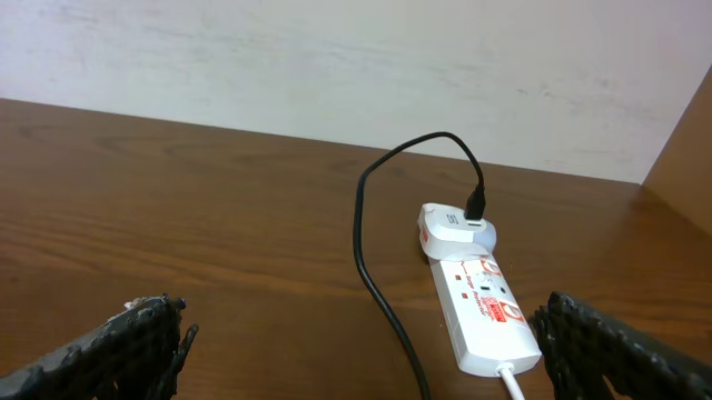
Q1. Which direction and how far sideways to align the fingertips with the white adapter at (495, 348) (inches)? Count right as positive.
A1. 4.1

Q2. How far forward until the jaws are level with the white adapter at (495, 348) (inches)?
A2. 4.8

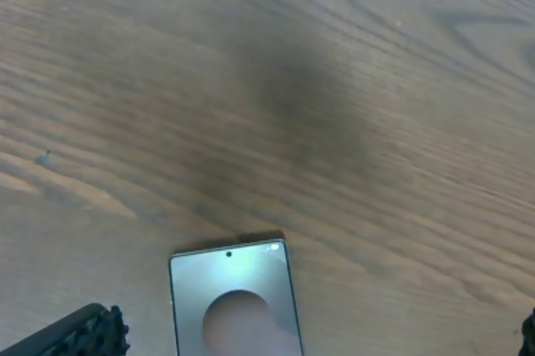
Q3. Which direction and how far sideways to align the fingertips with the phone (inches)? Count right as positive.
A3. -2.0

Q4. How far forward until the jaws are level with the phone (inches)?
A4. 5.2

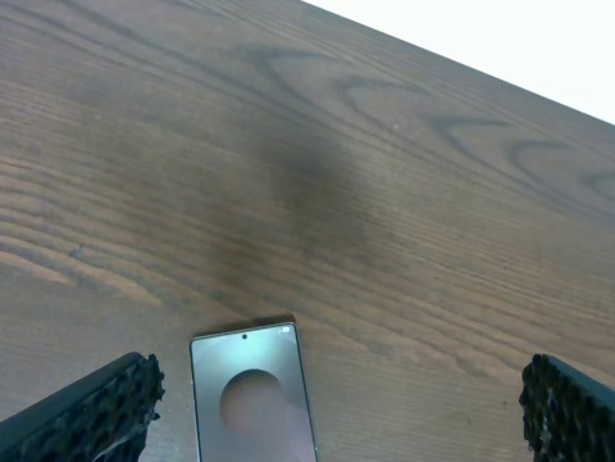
Q5. Which direction and how far sideways to align the fingertips with the phone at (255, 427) (inches)? Positive means right.
A5. -2.3

Q6. How far forward until the jaws are level with the phone (inches)?
A6. 4.9

